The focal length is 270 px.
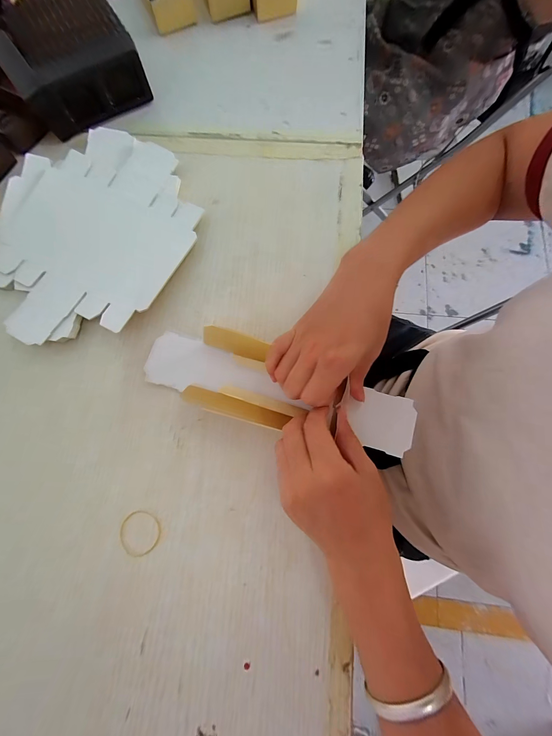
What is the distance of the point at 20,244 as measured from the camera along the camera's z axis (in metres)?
0.268

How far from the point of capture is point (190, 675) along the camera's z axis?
0.750 ft

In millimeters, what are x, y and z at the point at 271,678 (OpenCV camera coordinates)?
(-6, 237, 227)

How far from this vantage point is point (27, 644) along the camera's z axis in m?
0.229

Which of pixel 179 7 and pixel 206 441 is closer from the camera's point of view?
pixel 206 441

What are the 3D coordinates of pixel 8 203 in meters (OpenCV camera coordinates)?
(-0.299, -0.184, 0.273)

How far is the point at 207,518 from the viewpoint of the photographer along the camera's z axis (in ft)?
0.805

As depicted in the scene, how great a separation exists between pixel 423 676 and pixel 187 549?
0.179m

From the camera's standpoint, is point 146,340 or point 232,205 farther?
point 232,205

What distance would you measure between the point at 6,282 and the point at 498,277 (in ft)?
4.689

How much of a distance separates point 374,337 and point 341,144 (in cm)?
26.3

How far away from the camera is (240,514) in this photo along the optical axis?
0.809ft

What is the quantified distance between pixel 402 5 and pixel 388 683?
1.024m

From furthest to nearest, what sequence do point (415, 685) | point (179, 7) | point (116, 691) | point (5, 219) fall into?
point (179, 7) → point (5, 219) → point (116, 691) → point (415, 685)

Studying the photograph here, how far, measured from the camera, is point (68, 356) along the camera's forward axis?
26.0cm

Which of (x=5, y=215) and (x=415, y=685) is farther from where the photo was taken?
(x=5, y=215)

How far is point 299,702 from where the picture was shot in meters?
0.226

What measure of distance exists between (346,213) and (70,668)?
0.483 metres

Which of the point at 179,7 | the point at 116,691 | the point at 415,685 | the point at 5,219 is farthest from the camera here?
the point at 179,7

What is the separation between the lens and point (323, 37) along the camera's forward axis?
13.23 inches

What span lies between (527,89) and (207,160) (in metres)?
0.710

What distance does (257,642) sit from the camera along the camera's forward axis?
0.759 feet

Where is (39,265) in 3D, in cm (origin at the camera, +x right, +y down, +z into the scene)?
(-25.1, -10.9, 26.5)
